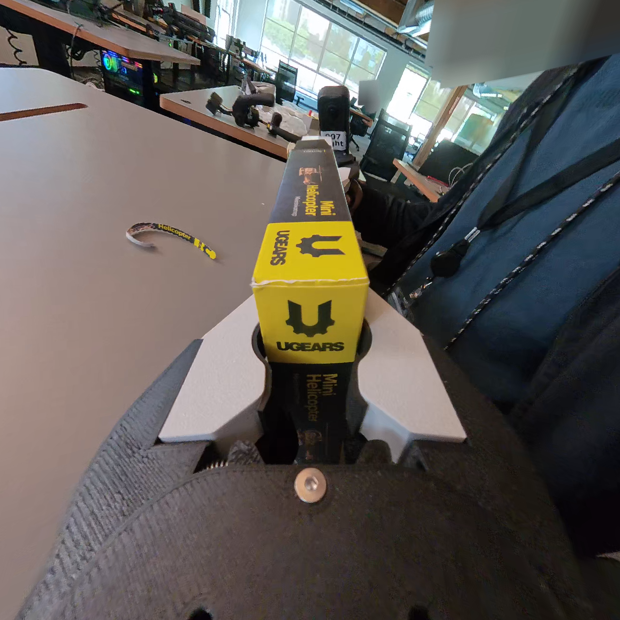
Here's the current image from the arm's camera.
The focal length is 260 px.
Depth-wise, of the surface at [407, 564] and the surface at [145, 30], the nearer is the surface at [407, 564].
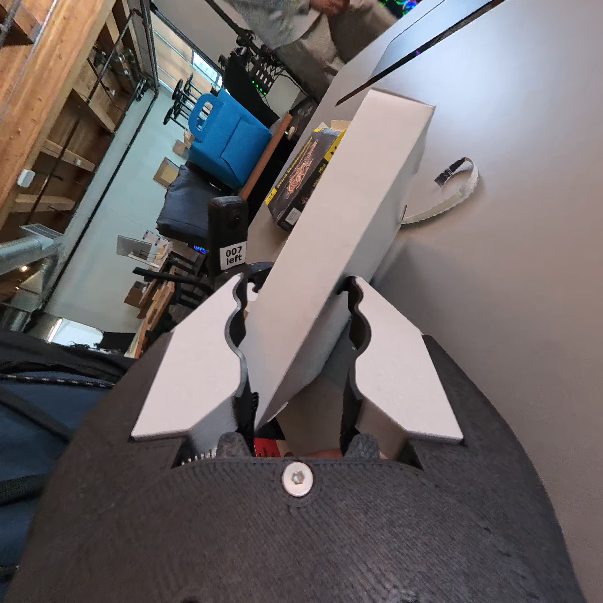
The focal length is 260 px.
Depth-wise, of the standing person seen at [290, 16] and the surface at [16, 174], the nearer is the standing person seen at [290, 16].
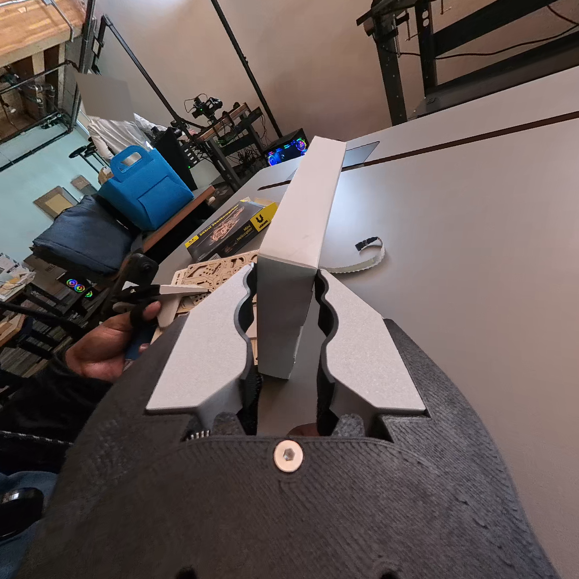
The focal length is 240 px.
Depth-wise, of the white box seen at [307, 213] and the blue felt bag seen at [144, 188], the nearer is the white box.
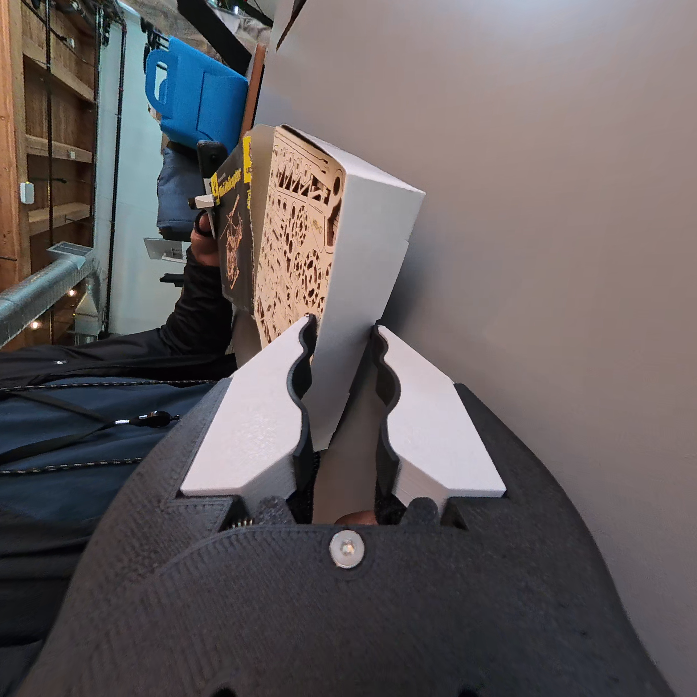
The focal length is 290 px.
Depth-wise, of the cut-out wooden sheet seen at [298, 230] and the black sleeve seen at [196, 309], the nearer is the cut-out wooden sheet.
